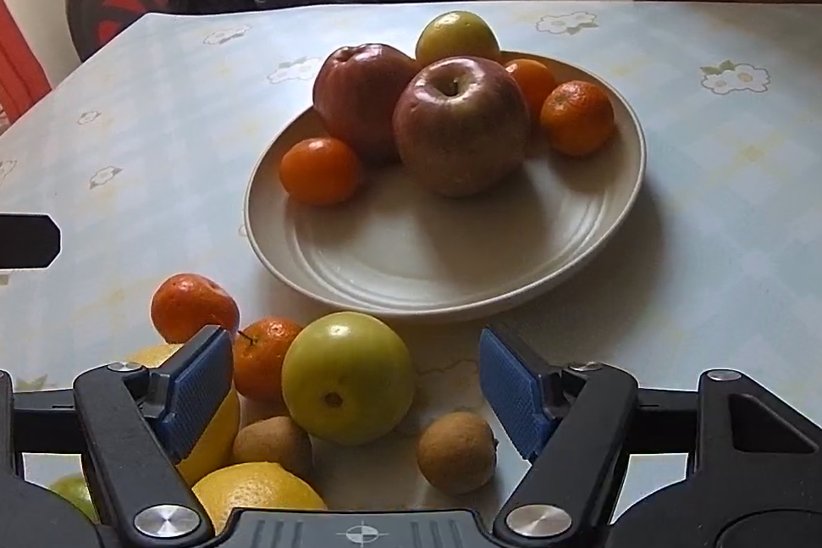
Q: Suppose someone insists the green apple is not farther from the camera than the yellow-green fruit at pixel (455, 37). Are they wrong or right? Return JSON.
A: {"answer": "right"}
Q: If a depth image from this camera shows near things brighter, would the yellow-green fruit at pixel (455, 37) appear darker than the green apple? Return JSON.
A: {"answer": "yes"}
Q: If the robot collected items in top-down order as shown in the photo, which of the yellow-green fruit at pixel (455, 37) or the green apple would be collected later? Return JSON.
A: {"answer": "the green apple"}
